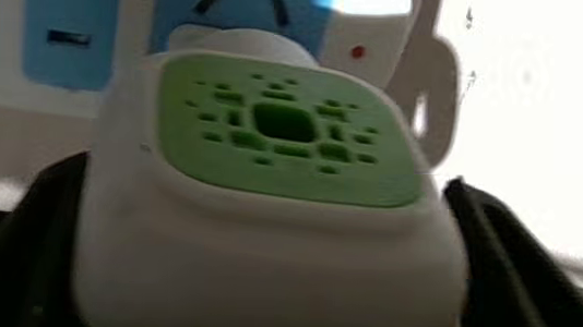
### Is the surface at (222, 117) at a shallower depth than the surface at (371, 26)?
Yes.

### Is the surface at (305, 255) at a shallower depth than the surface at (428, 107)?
Yes.

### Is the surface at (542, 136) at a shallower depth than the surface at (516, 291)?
No.

